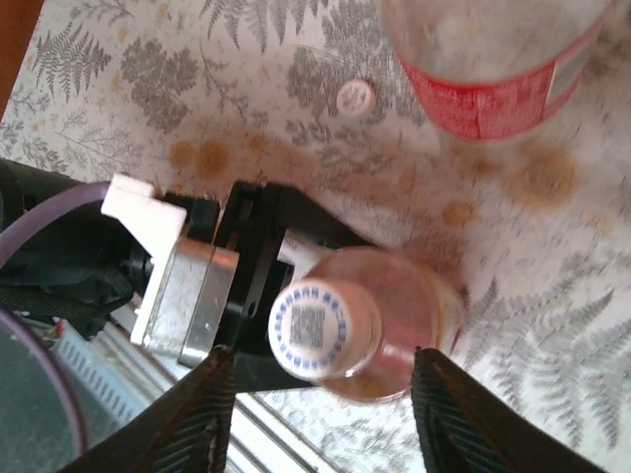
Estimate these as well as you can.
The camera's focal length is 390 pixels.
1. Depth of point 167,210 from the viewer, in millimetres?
151 mm
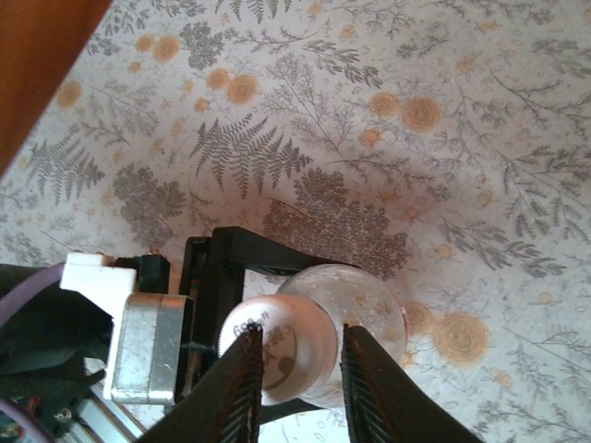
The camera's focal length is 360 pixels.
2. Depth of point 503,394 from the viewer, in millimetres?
296 mm
